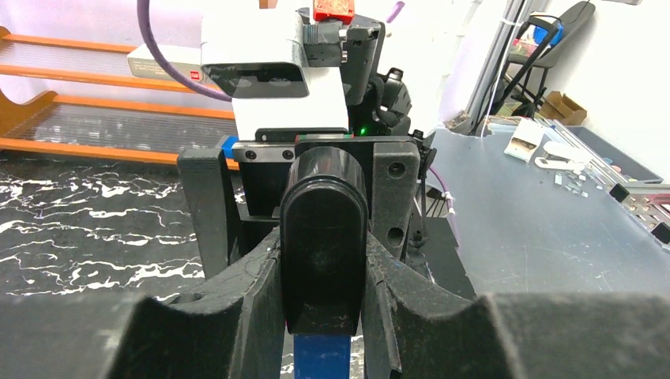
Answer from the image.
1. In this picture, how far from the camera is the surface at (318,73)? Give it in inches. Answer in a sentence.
The camera is separated from the surface at (318,73) by 6.7 in.
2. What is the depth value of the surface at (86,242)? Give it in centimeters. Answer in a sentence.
In this image, the depth of the surface at (86,242) is roughly 46.5 cm.
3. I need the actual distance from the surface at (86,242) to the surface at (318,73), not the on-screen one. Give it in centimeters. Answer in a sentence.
The distance separating the surface at (86,242) and the surface at (318,73) is roughly 45.9 cm.
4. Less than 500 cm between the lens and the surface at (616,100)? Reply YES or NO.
YES
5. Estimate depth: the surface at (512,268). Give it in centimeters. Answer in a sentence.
Measured from the camera, the surface at (512,268) is 50.4 cm away.
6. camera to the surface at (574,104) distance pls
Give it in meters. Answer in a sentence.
From where the picture was taken, the surface at (574,104) is about 2.496 m away.
